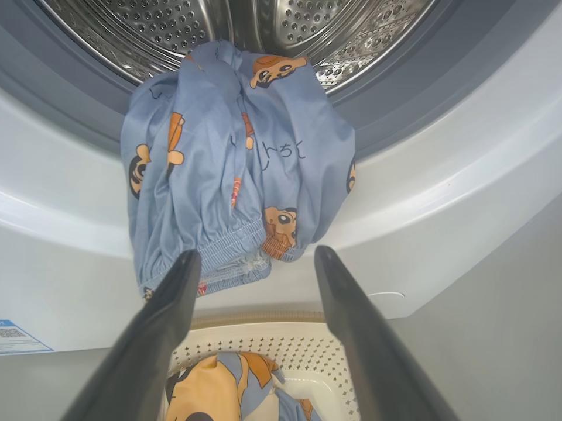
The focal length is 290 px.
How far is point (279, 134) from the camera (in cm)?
17.6
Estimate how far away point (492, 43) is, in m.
0.15
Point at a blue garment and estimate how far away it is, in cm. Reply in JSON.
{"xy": [239, 139], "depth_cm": 17.1}
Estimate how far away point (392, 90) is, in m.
0.19
